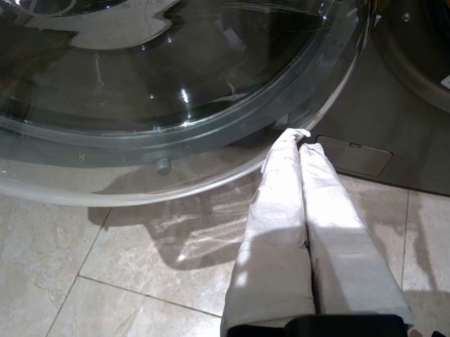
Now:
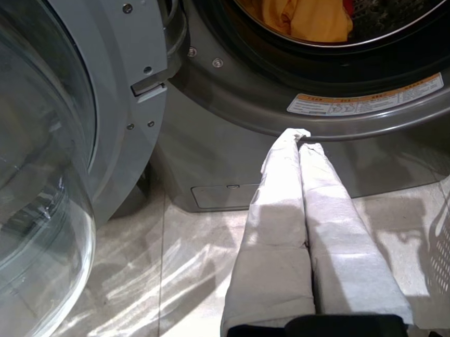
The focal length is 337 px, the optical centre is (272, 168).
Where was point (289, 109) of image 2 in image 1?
[443, 82]
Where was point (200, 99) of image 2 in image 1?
[379, 45]
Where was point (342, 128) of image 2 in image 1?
out of view
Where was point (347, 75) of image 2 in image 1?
out of view
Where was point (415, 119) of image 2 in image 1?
out of view
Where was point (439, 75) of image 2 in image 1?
out of view
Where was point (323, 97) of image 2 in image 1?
out of view
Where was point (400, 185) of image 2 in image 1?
out of view
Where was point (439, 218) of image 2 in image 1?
out of view
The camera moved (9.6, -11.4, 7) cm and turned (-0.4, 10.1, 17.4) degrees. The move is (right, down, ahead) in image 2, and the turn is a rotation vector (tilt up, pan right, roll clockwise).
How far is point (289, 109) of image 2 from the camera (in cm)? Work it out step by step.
Match in image 1: (443, 82)
Lens distortion: small
Corrected for the turn = (443, 82) rotated by (0.4, -10.1, -17.4) degrees = (344, 49)
Shift in y = 49 - 109 = -60 px
Pixels from centre = 49 - 168 = -119 px
Depth = (focal length * move down - pixels from centre * move ahead) / shift = (337 * (-11.4) - (-119) * 7) / (-60) = (-3841.8 - (-833)) / (-60) = -3008.8 / (-60) = 50.1 cm
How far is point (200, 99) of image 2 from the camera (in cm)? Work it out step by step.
Match in image 1: (379, 45)
Lens distortion: small
Corrected for the turn = (379, 45) rotated by (0.4, -10.1, -17.4) degrees = (277, 29)
Shift in x = 277 - 200 = 77 px
Pixels from centre = 277 - 272 = 5 px
Depth = (focal length * move right - pixels from centre * move ahead) / shift = (337 * 9.6 - 5 * 7) / 77 = (3235.2 - 35) / 77 = 3200.2 / 77 = 41.6 cm
